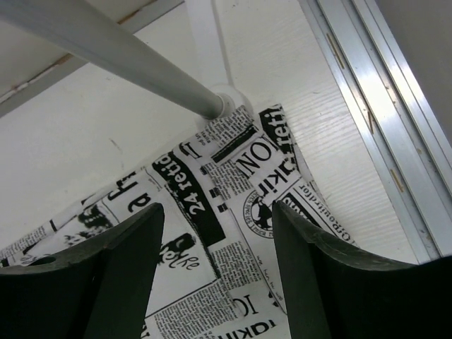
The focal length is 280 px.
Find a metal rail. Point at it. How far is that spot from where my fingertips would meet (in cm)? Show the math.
Where the fingertips would meet: at (217, 207), depth ≈ 14.9 cm
Metal rail: at (381, 106), depth ≈ 26.6 cm
Forward = object depth - fingertip depth = 26.6 - 14.9 = 11.7 cm
Right of the fingertips ≈ 15.3 cm
Down from the fingertips ≈ -8.1 cm
Total distance = sqrt(forward^2 + right^2 + down^2) = sqrt(11.7^2 + 15.3^2 + (-8.1)^2) = 20.9 cm
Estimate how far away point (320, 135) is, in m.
0.277
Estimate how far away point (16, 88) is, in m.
0.408
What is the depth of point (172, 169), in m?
0.278
